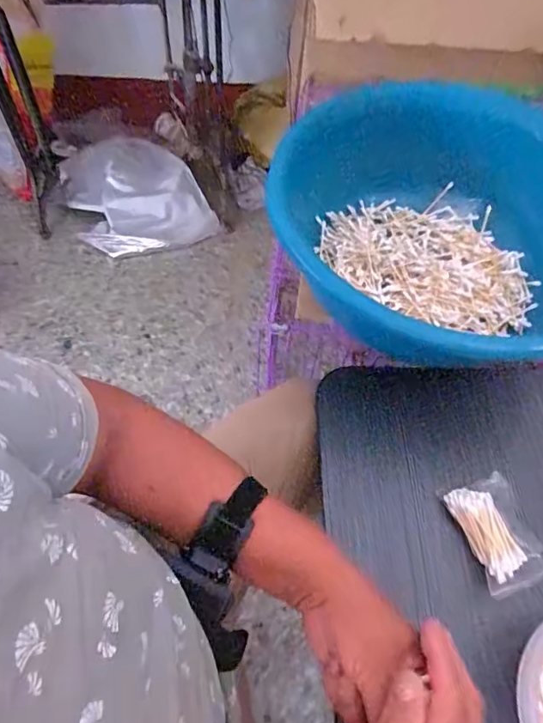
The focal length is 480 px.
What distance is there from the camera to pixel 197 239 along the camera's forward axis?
1.288m

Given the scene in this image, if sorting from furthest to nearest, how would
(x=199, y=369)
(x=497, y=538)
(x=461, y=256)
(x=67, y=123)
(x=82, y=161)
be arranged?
(x=67, y=123) → (x=82, y=161) → (x=199, y=369) → (x=461, y=256) → (x=497, y=538)

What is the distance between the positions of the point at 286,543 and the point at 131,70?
1.322m

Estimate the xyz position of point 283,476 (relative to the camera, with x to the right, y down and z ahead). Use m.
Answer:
(0.012, 0.128, 0.524)

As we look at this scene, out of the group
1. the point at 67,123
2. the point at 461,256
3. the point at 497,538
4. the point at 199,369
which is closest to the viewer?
the point at 497,538

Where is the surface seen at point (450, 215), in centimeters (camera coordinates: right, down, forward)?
(24.3, -19.9, 67.1)

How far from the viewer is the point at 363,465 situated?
1.678 ft

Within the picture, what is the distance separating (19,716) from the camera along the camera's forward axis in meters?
0.178

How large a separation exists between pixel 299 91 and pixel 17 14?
24.93 inches

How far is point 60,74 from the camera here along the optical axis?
1.210m

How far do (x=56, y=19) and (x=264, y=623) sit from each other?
129.4 centimetres

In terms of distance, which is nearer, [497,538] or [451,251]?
[497,538]

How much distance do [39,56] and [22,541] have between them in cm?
128.2

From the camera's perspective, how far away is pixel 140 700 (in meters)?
0.233

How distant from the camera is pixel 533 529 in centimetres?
46.8

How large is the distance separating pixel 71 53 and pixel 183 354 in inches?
30.81

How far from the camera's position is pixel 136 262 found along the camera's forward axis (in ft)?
4.047

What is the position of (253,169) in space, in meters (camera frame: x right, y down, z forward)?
(-0.049, -0.521, 1.320)

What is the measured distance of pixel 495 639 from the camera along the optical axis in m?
0.446

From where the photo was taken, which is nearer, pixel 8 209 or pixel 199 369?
pixel 199 369

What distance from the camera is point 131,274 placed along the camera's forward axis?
1.197m

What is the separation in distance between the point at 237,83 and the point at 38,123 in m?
0.569

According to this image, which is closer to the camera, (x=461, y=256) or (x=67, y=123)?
(x=461, y=256)
